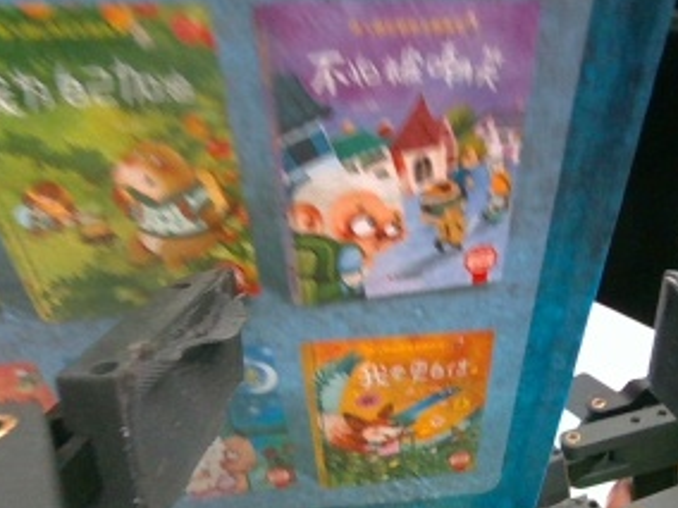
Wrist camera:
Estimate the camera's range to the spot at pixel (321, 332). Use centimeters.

14.0

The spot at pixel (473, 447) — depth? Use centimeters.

15.6

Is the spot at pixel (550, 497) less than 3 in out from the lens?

No

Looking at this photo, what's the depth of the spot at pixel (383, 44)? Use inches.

4.3

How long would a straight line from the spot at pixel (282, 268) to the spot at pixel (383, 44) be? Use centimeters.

5.8

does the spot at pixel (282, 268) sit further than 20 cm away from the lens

No

